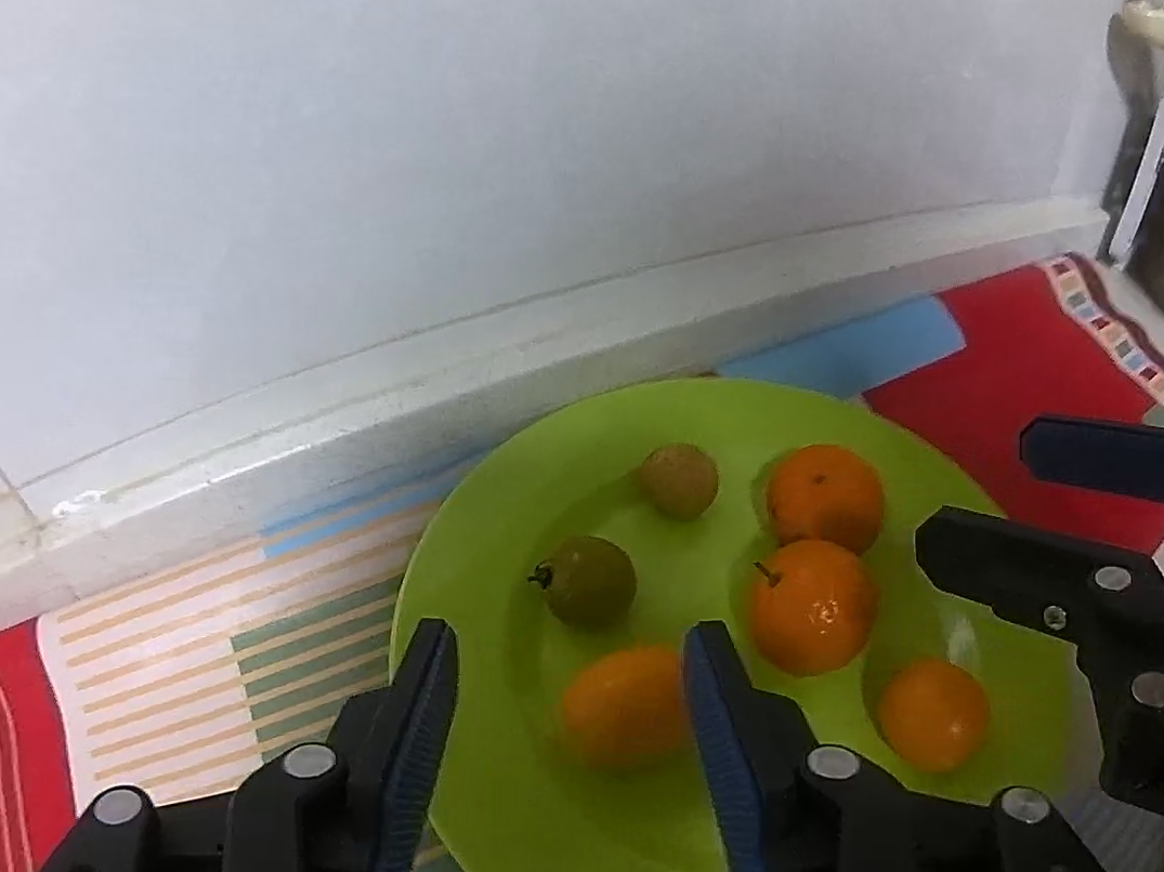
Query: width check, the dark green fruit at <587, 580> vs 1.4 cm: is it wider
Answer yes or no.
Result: Yes.
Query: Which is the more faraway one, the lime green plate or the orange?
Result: The lime green plate.
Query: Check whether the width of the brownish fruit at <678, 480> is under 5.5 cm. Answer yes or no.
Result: Yes.
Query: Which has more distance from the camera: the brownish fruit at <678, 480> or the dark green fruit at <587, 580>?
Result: The brownish fruit.
